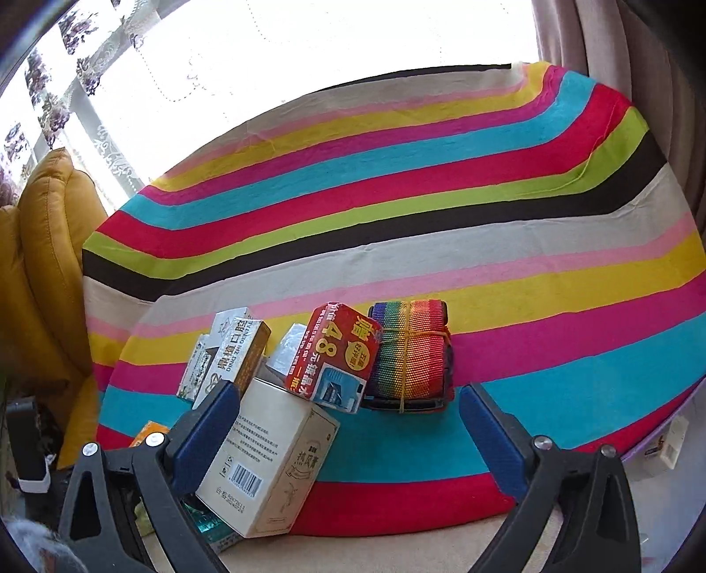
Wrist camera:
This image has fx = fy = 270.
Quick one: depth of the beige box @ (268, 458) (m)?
0.131 meters.
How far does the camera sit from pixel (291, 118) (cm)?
42.1 centimeters.
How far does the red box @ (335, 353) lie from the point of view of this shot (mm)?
150 millimeters.
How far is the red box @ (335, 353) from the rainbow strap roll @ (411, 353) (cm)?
4.9 centimeters.
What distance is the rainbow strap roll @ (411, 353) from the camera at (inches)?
6.5 inches.
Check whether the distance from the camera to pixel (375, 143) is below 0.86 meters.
Yes.
